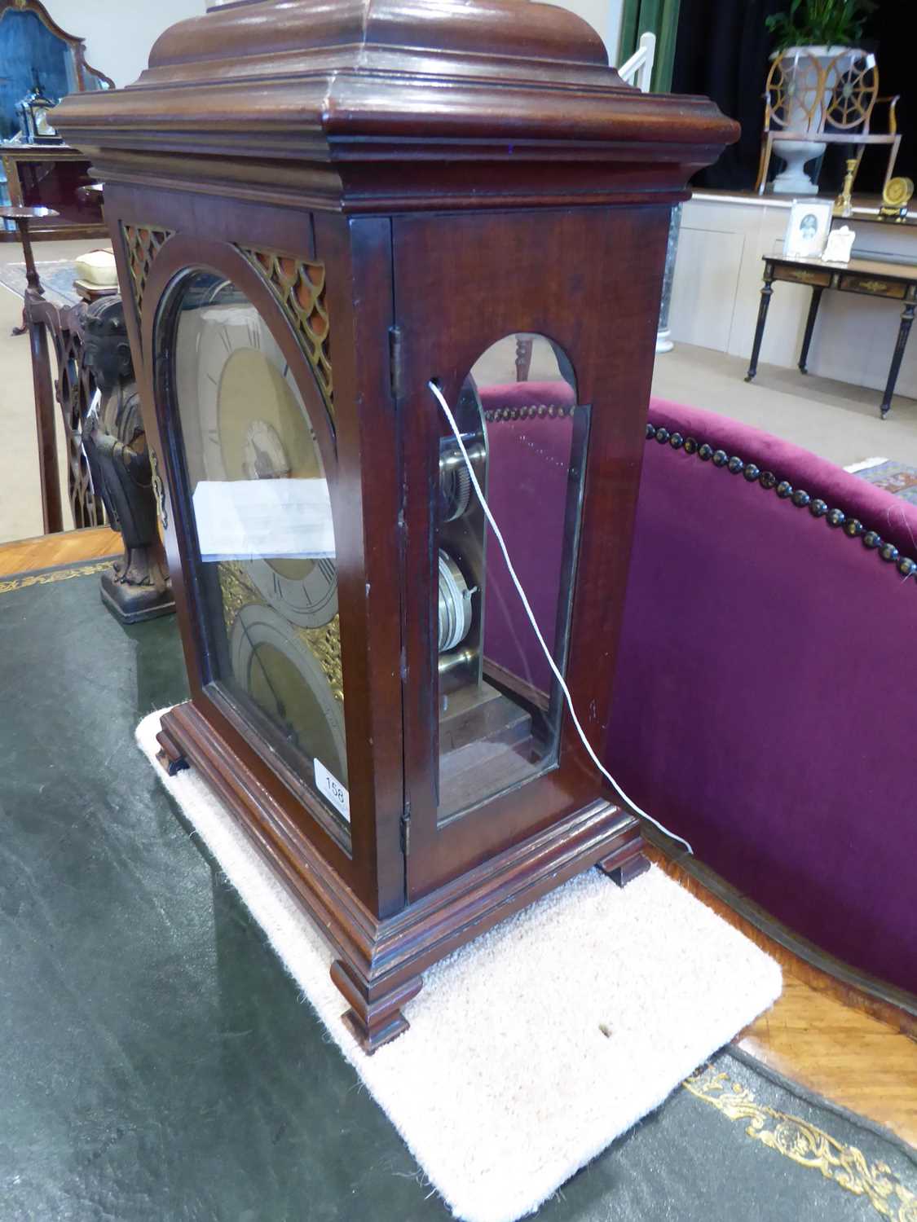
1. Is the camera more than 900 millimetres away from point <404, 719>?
nope
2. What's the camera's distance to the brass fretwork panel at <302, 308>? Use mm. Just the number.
422
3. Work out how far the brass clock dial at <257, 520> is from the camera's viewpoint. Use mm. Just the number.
546
